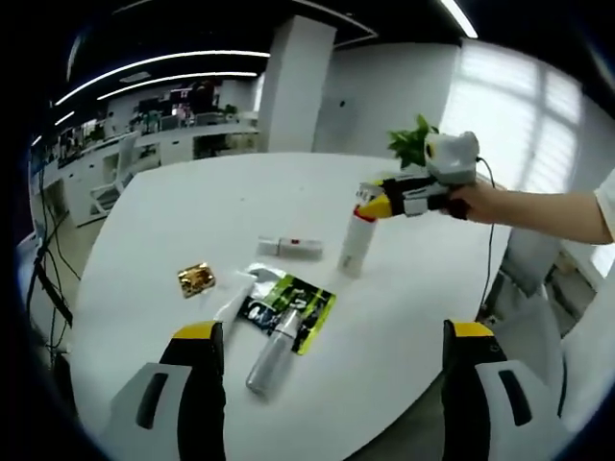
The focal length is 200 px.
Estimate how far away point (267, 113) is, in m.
2.315
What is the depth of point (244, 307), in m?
0.268
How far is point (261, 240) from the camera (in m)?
0.374
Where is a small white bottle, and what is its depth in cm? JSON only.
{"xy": [361, 226], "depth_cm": 31.7}
